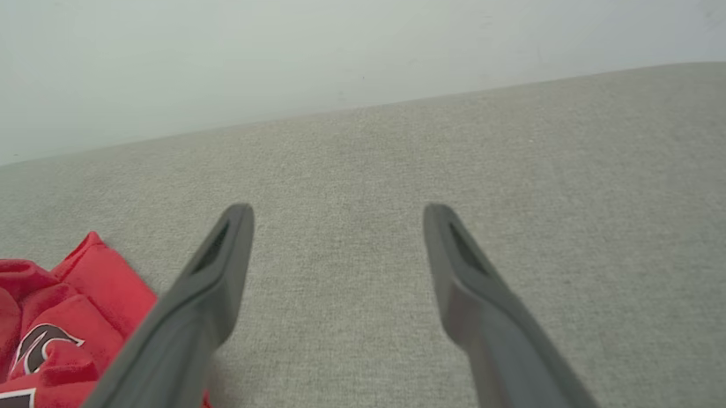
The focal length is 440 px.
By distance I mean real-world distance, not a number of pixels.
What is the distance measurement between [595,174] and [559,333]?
137 mm

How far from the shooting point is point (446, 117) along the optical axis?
1.365 ft

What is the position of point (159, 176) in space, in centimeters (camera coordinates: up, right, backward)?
(2.8, -20.6, -42.0)

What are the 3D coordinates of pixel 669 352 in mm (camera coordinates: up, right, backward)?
(-71, 146, -212)

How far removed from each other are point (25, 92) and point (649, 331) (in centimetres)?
87.4

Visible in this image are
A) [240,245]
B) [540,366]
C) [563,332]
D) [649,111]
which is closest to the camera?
[540,366]

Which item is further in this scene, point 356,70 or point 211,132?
point 356,70

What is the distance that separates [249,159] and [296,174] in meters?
0.07

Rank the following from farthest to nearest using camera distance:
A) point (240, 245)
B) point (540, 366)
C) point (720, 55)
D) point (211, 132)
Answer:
point (720, 55)
point (211, 132)
point (240, 245)
point (540, 366)

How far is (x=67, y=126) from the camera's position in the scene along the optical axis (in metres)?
0.70

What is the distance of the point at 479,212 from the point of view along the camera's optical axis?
300 mm

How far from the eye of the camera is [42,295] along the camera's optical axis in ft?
0.91

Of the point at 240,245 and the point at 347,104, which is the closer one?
the point at 240,245

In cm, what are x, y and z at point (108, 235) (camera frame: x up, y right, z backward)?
(-2.7, -21.9, -35.6)

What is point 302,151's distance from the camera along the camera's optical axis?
40.6cm

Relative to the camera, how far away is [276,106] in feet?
2.14

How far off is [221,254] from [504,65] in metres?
0.58

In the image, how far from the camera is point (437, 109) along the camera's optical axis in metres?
0.43

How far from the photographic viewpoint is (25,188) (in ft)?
1.55

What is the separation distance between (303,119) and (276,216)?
0.18 m

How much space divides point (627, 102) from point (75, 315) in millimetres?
453

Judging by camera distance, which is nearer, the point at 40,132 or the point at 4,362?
the point at 4,362

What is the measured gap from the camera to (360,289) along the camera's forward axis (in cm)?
26.6
